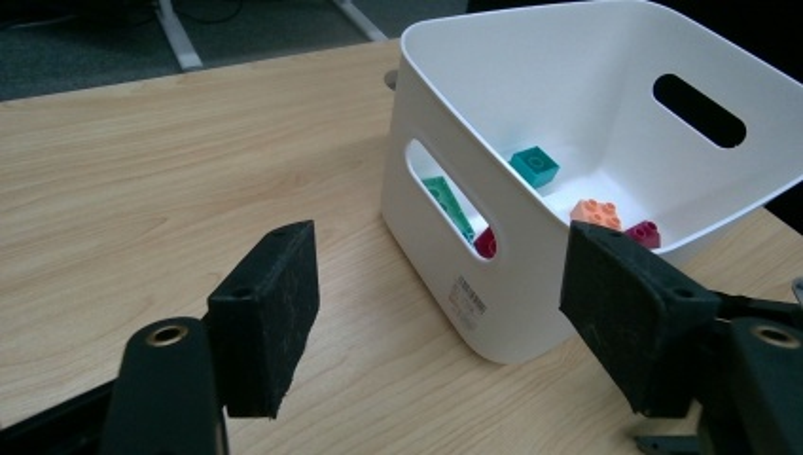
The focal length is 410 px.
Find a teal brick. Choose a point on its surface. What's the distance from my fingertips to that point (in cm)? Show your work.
Where the fingertips would meet: at (436, 255), depth ≈ 11.4 cm
Teal brick: at (533, 165), depth ≈ 36.7 cm
Ahead = object depth − fingertip depth = 36.7 − 11.4 = 25.3 cm
Right of the fingertips ≈ 10.8 cm
Down from the fingertips ≈ -6.3 cm
Straight-line distance = √(ahead² + right² + down²) = √(25.3² + 10.8² + (-6.3)²) = 28.2 cm
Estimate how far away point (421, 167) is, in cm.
33.6
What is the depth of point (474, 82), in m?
0.302
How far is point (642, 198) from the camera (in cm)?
38.2
